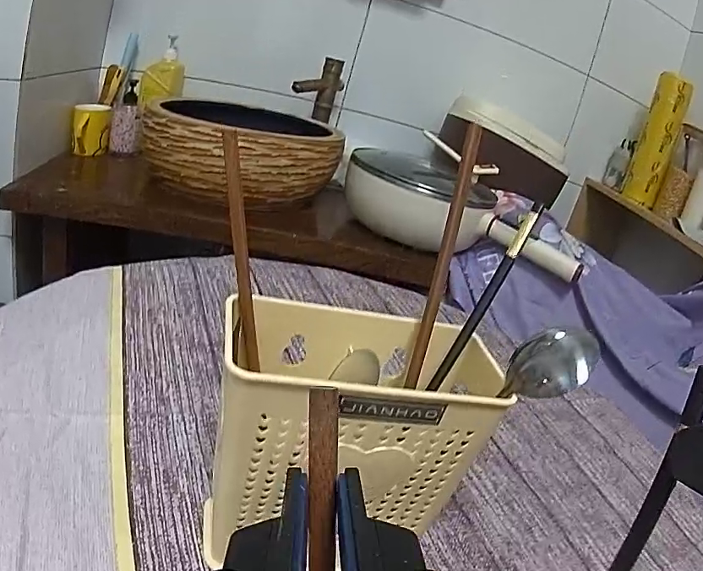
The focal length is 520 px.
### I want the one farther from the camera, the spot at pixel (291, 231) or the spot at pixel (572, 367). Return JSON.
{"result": "spot at pixel (291, 231)"}

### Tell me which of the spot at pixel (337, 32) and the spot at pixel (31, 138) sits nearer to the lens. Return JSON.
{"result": "spot at pixel (31, 138)"}

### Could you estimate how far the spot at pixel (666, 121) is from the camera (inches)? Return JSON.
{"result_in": 42.7}

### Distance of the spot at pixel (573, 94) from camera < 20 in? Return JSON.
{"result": false}

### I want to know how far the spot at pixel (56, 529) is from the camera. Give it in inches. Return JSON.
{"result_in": 10.0}

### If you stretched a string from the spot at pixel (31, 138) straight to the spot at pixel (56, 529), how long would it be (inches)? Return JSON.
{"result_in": 32.0}

